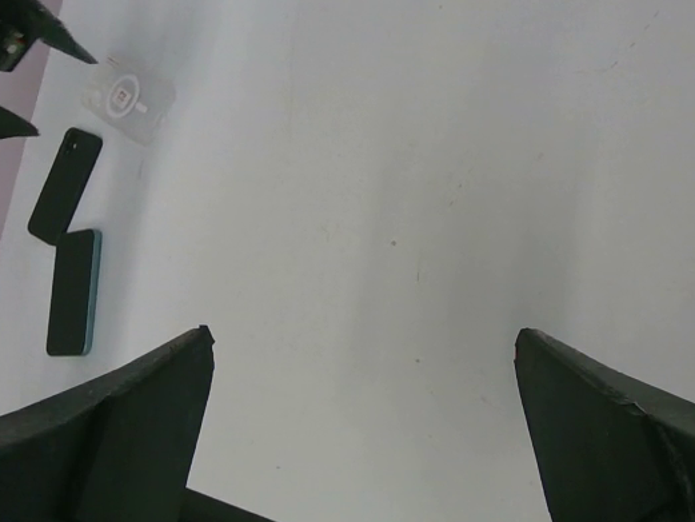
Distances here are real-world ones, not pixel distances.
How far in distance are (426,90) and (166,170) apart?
0.306m

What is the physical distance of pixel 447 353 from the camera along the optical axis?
15.67 inches

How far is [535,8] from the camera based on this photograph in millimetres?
426

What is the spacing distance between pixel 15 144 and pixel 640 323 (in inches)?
31.89

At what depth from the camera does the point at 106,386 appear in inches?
3.97

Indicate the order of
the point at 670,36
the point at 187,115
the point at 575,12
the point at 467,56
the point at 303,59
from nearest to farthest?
1. the point at 670,36
2. the point at 575,12
3. the point at 467,56
4. the point at 303,59
5. the point at 187,115

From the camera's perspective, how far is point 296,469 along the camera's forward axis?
0.437m

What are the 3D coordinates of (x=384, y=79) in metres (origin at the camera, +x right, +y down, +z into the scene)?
(0.034, -0.165, 0.481)

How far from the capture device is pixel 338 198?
0.476 meters

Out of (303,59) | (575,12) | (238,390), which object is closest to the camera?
(575,12)

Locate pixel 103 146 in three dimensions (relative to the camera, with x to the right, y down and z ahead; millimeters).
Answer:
(-300, -141, 655)

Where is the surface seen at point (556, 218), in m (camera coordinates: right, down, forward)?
(0.156, -0.032, 0.382)

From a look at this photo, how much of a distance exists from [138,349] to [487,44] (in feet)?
1.479

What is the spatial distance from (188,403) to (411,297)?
30.6 cm

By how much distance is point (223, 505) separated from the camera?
0.466m

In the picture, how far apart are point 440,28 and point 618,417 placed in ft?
1.461

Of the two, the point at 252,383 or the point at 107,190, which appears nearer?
the point at 252,383

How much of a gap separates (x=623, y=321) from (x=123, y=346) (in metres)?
0.485

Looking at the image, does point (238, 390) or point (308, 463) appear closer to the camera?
point (308, 463)

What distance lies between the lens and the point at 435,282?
41.5 cm

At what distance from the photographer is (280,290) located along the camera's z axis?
0.484 m

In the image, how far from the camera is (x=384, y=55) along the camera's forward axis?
48.6 centimetres

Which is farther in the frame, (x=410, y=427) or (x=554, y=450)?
(x=410, y=427)
